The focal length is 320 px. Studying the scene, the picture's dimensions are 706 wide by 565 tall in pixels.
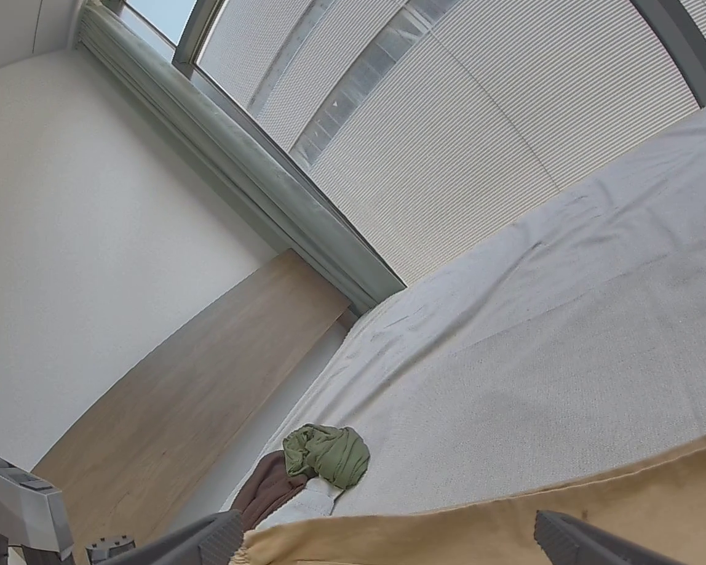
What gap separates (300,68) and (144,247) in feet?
3.145

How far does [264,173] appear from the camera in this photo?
4.390 feet

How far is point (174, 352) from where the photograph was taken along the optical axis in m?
0.985

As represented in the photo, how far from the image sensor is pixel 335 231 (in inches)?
53.56

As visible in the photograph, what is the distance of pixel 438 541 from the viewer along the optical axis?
0.195 metres

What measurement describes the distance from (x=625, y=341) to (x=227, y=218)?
1559mm

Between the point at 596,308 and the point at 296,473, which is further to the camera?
the point at 296,473

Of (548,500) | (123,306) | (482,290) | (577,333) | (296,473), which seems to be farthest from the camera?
(123,306)

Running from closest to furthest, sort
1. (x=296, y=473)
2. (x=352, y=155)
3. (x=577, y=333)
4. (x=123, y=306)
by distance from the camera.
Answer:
(x=577, y=333) → (x=296, y=473) → (x=123, y=306) → (x=352, y=155)

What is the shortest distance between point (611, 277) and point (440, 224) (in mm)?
940

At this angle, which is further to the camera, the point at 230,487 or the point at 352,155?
the point at 352,155

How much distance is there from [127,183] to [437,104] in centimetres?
131.1

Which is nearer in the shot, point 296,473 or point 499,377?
point 499,377

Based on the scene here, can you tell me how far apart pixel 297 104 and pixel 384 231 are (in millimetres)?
684

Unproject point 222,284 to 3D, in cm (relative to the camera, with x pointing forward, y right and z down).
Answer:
(128.1, -53.2, -0.4)

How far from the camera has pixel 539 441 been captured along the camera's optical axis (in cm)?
23.7

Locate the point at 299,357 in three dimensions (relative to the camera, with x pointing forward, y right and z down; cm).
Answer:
(121.9, -21.4, 28.5)

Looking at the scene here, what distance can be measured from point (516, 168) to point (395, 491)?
3.590 feet

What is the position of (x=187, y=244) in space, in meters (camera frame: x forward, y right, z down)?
(1.297, -0.695, -0.178)

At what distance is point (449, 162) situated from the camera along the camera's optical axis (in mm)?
1149

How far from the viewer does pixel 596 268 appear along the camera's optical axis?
1.289ft

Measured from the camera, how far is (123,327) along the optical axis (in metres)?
0.981

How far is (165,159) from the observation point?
57.80 inches
